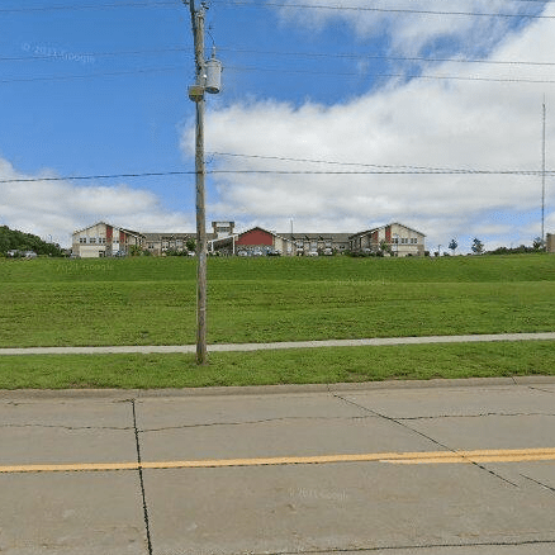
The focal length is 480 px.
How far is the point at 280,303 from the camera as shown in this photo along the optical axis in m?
20.2

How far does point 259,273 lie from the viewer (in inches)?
1642

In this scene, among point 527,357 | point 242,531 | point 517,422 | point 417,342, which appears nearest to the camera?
point 242,531

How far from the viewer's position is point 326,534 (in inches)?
129

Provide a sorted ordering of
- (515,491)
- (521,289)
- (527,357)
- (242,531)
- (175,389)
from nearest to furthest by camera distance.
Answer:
1. (242,531)
2. (515,491)
3. (175,389)
4. (527,357)
5. (521,289)

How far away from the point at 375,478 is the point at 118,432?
3068mm

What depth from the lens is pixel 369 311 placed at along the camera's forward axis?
56.6ft

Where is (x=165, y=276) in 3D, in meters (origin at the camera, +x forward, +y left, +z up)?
(39.15, 9.30, 0.01)

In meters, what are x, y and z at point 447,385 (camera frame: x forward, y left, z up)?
(8.81, -2.99, -1.93)

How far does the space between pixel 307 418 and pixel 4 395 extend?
198 inches

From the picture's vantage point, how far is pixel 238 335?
13.6m

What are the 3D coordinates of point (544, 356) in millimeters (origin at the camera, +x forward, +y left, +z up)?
(10648, -5558, -1679)

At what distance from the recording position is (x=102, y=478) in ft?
13.5

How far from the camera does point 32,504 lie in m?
3.57

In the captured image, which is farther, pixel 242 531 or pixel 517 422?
pixel 517 422

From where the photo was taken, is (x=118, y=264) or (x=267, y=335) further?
(x=118, y=264)

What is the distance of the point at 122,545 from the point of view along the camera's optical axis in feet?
9.99

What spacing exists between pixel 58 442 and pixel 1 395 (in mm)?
3160

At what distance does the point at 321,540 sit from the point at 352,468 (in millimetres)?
1351

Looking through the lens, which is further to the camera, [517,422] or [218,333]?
[218,333]

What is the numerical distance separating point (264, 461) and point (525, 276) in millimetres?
41225

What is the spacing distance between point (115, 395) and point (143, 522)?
471 centimetres

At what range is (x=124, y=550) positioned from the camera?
9.80 feet
